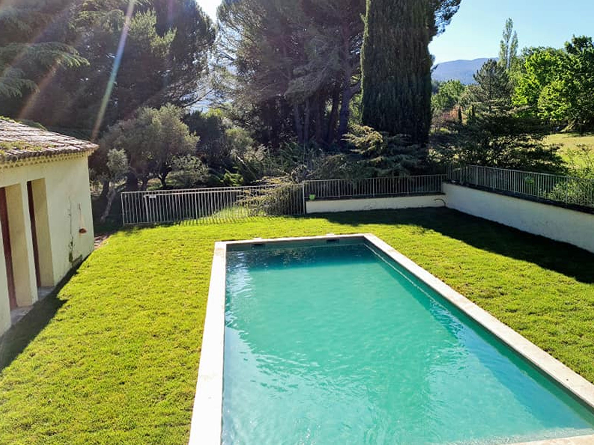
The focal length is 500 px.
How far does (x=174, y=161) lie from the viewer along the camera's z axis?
20.4 meters

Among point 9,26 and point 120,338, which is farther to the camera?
point 9,26

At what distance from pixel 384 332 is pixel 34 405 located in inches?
196

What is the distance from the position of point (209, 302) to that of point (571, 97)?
136ft

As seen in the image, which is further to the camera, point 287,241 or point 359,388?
point 287,241

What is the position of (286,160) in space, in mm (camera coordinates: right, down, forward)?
(-444, -2626, 21069)

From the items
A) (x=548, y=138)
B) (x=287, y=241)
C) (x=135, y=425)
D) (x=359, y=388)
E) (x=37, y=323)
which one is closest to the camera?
(x=135, y=425)

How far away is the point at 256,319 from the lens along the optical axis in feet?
29.1

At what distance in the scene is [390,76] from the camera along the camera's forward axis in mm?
19974

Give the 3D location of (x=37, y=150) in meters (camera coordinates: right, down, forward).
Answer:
(-4.62, -1.29, 9.08)

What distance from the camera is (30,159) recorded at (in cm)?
886

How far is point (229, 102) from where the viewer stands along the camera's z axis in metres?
31.1

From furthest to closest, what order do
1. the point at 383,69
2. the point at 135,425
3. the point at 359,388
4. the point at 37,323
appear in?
1. the point at 383,69
2. the point at 37,323
3. the point at 359,388
4. the point at 135,425

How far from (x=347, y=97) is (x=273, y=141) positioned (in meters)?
6.48

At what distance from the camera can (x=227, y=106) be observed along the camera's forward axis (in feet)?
102

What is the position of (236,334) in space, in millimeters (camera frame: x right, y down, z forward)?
(-983, 1830, 8186)

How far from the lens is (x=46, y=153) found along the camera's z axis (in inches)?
372

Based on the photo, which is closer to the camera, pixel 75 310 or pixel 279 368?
pixel 279 368

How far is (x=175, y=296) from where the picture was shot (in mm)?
9100

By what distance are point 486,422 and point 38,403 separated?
4690mm

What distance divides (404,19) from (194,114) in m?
12.2

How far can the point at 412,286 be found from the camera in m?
9.95

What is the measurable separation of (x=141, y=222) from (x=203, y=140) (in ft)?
28.9
